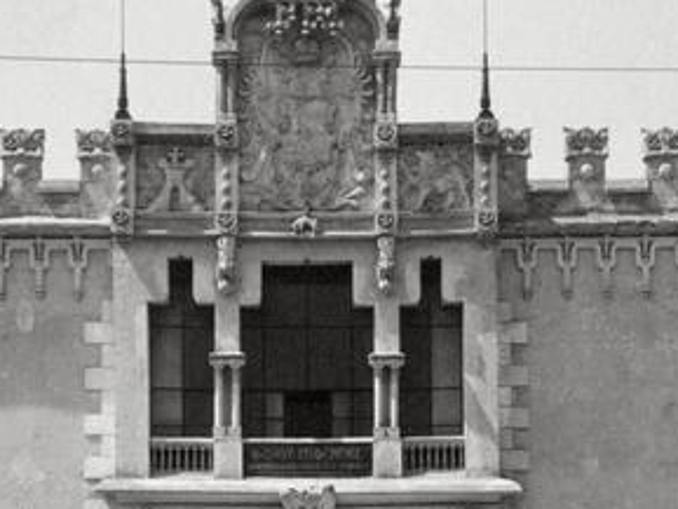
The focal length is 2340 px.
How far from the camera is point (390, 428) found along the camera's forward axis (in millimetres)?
39303

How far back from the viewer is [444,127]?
40097 mm

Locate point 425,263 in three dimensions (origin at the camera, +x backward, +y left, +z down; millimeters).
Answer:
(-40189, -1487, 161)

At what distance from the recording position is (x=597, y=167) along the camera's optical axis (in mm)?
40542

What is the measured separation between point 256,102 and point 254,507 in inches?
273

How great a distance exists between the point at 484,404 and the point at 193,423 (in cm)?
501

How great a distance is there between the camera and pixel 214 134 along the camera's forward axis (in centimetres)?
4000

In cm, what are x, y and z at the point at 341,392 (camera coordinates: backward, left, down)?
(-4017, -4, 237)

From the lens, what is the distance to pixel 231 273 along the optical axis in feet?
130

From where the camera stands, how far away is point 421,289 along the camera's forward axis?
4012 centimetres

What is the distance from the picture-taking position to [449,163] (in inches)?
1586

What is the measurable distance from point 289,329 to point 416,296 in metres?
2.29

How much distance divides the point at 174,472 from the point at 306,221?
4804mm

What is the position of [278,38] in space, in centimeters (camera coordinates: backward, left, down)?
(-4028, 105, -371)

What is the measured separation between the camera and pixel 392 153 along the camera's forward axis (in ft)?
131

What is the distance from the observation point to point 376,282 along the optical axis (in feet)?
131

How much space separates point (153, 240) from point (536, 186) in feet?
21.9

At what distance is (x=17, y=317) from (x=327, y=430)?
567cm
